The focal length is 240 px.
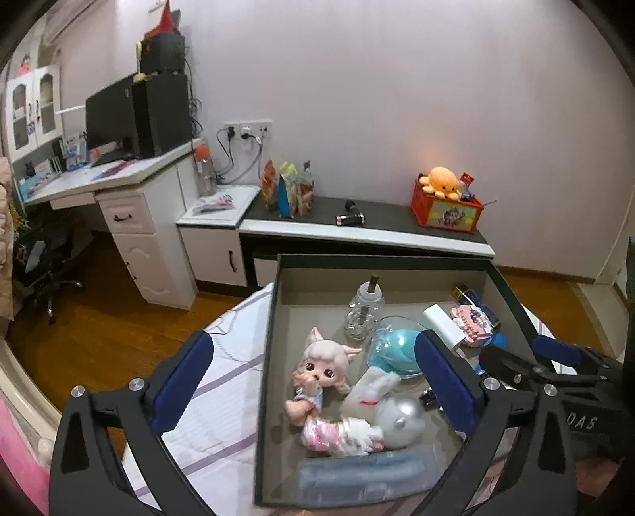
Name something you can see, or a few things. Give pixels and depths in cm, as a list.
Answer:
- wrapped pink doll (341, 434): 13.0 cm
- dark-rimmed grey box (270, 357): 18.7 cm
- white desk (131, 186): 70.2 cm
- white-haired doll (323, 369): 17.5 cm

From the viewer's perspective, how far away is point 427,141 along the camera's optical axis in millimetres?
997

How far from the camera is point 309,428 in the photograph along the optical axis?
13.8 centimetres

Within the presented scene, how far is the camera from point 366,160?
110.4 cm

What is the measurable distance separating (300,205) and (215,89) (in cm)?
74.2

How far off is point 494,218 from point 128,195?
1.875m

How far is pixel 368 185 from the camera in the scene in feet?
3.877

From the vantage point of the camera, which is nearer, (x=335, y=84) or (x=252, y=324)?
(x=252, y=324)

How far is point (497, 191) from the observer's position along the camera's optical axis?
1.078 m

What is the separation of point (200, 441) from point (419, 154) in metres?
1.290

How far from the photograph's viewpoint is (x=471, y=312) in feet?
0.778

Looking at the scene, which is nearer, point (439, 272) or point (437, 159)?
point (439, 272)

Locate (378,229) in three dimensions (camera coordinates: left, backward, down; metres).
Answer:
(-0.282, -1.007, -0.135)

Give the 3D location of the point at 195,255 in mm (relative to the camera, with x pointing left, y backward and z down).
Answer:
(553, -1080, -27)

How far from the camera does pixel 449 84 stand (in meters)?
0.791

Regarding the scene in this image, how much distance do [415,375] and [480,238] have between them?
1117mm

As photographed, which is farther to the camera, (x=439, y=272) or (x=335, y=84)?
(x=335, y=84)

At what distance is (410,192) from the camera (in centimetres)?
117.5
